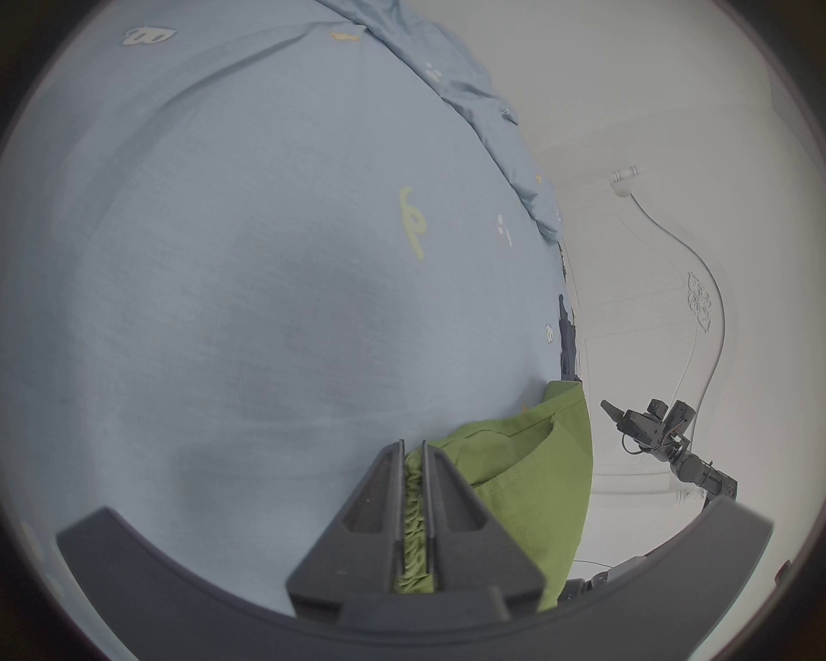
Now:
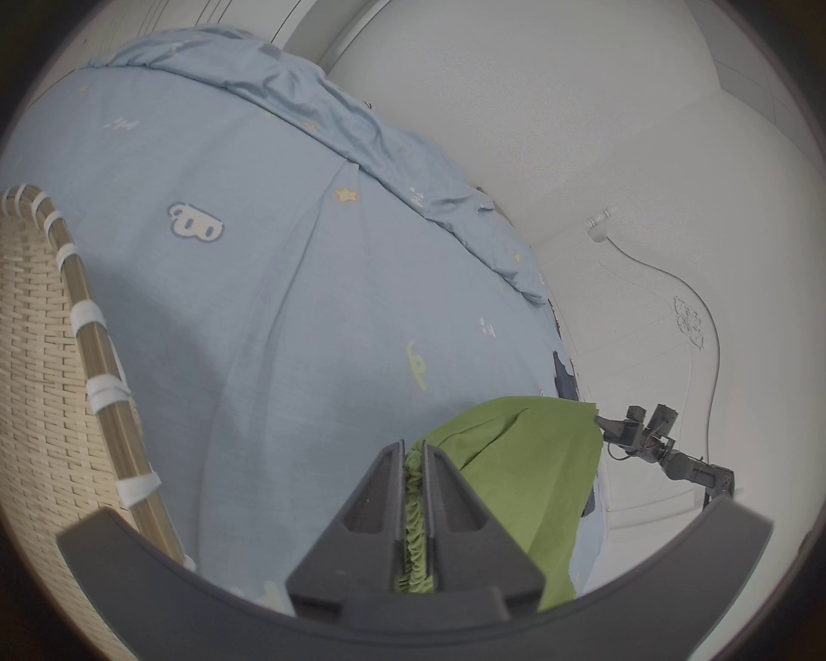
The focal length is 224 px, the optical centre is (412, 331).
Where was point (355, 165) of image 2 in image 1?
[361, 26]
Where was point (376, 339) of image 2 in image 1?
[353, 160]
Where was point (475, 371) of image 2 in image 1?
[489, 266]
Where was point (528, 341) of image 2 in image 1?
[540, 270]
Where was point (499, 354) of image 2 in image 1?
[514, 264]
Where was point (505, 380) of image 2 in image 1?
[519, 296]
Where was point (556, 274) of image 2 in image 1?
[570, 220]
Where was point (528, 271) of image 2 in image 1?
[547, 200]
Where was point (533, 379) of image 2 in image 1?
[543, 310]
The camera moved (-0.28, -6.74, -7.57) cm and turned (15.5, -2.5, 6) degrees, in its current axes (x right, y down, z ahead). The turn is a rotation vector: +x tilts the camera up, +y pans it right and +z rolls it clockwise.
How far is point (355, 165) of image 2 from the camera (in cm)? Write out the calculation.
Same point in image 1: (361, 26)
Lens distortion: too large to triangulate
Depth ≈ 31.6 cm
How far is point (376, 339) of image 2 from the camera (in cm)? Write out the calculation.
Same point in image 1: (353, 160)
Lens distortion: too large to triangulate
Depth ≈ 20.2 cm
